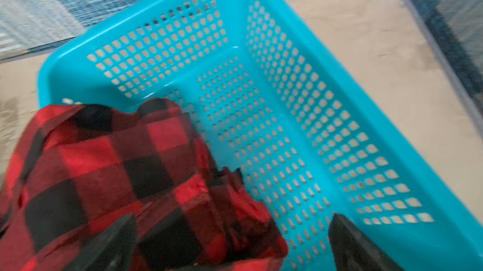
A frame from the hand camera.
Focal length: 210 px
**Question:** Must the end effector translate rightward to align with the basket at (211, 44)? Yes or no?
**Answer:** no

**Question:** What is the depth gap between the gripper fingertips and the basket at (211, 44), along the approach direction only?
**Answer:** 25.2cm

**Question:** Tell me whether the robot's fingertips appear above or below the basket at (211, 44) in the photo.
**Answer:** below

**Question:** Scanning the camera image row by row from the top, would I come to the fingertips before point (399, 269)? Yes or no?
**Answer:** yes

